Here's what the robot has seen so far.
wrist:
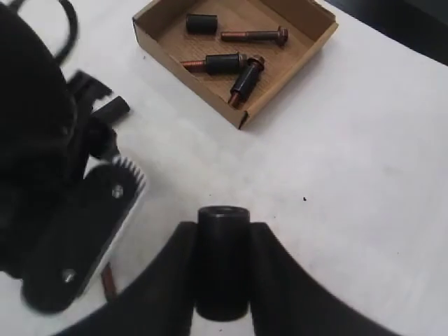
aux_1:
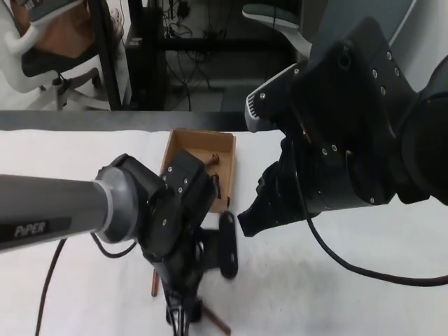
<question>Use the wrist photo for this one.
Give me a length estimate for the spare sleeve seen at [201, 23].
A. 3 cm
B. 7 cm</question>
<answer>A.</answer>
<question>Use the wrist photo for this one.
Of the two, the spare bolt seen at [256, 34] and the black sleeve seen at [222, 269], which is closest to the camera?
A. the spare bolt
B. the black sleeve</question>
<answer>B.</answer>
